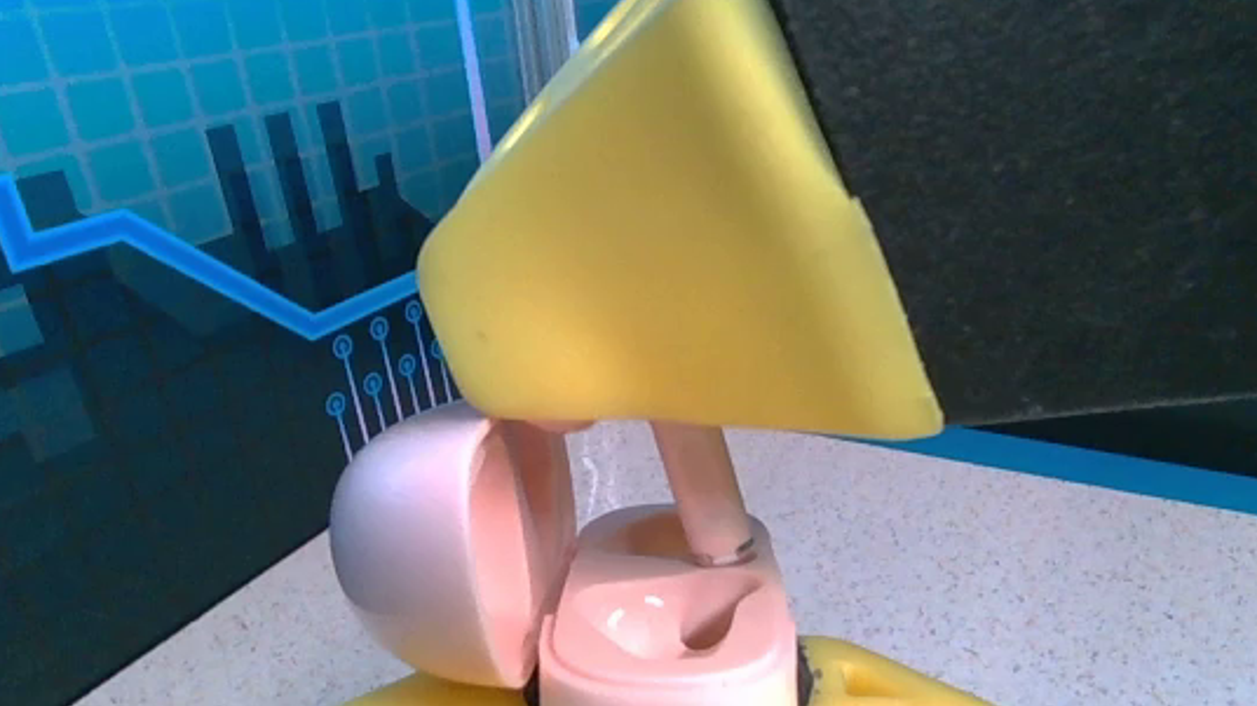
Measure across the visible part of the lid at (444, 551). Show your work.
Physical size ≈ 2.0 cm
Edge pixels: (410, 661), (487, 418)
Size in pixels = √((487 − 410)² + (661 − 418)²) = 255 px
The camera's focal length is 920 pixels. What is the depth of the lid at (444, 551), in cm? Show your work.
Depth = focal length × physical size / size in pixels = 920 × 2.0 / 255 = 7.2 cm
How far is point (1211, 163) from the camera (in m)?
0.06
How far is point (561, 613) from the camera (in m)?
0.07
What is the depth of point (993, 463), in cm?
69.1
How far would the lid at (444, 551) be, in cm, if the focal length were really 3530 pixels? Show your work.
Depth = focal length × physical size / size in pixels = 3530 × 2.0 / 255 = 27.7 cm
